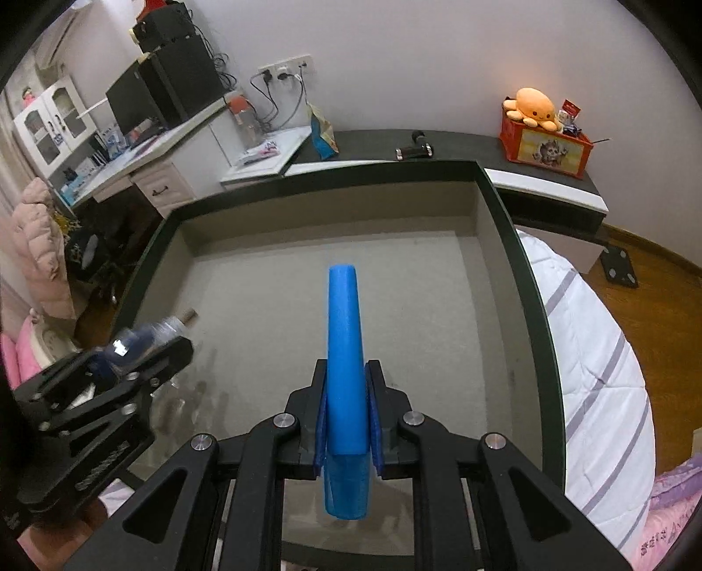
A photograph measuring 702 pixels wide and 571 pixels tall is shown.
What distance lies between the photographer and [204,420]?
0.516ft

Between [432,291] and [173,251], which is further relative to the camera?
[173,251]

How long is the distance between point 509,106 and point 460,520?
1030 millimetres

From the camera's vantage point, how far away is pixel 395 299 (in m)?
0.179

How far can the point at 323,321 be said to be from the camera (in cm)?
18.1

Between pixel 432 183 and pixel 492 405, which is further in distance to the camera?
pixel 432 183

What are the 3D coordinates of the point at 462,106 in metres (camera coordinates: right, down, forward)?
(0.449, -0.751, 0.772)

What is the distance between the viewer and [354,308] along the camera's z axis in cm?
11.6

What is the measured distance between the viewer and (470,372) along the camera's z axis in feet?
0.468

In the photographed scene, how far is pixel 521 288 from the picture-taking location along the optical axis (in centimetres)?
11.6

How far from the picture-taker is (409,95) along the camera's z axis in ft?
2.637

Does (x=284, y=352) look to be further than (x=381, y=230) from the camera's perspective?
No

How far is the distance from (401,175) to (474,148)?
34.36 inches

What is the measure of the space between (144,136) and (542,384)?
5.585ft

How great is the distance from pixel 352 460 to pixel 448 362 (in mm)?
89

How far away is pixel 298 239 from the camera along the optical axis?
0.743 ft

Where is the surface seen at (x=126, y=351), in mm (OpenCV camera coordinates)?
(-130, 30, 119)

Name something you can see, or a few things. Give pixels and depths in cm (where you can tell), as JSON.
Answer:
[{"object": "blue cylinder", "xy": [345, 352], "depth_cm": 10.3}, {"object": "white quilt", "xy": [592, 352]}, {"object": "tray", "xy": [501, 215], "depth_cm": 13.4}, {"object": "bottle", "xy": [145, 336], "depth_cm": 13.7}]
